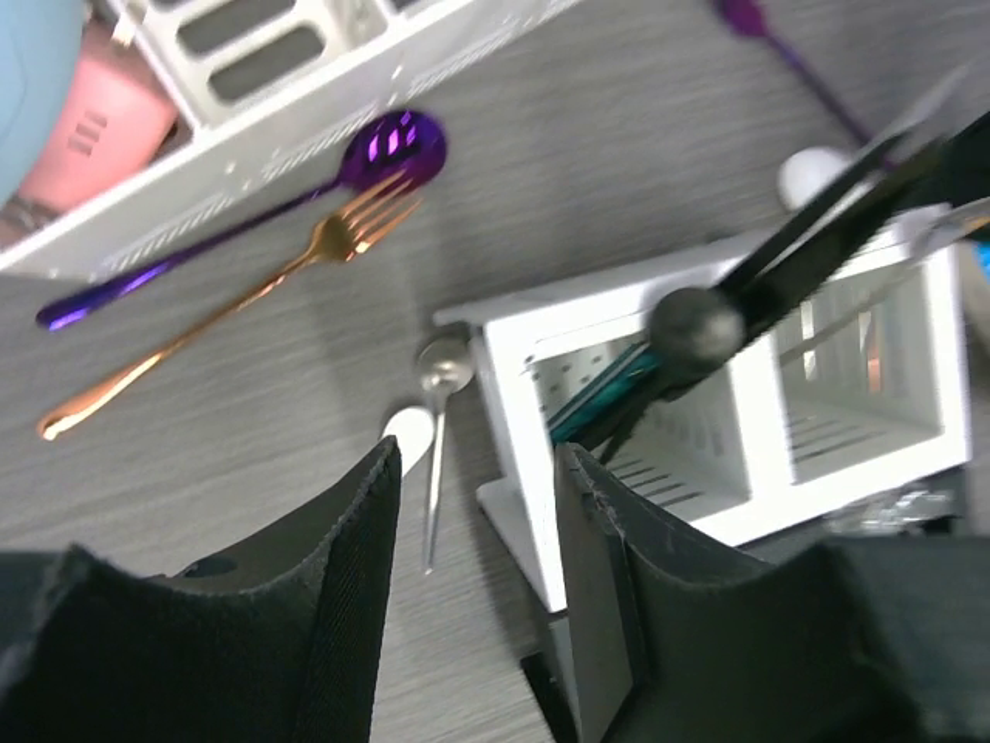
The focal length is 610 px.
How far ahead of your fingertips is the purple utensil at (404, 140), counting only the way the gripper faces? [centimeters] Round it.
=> Looks like 19cm.
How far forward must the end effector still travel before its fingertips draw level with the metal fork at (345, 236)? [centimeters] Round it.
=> That'd be 17cm.
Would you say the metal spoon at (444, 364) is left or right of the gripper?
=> The metal spoon at (444, 364)? left.
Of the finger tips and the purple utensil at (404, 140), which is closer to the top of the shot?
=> The purple utensil at (404, 140) is closer to the top edge than the finger tips.
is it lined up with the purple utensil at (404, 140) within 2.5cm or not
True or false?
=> false
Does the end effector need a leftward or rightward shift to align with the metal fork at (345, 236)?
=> Left.
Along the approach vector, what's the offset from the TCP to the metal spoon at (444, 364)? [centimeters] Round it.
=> I'd say 12cm.
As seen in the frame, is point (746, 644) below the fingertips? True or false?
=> True.
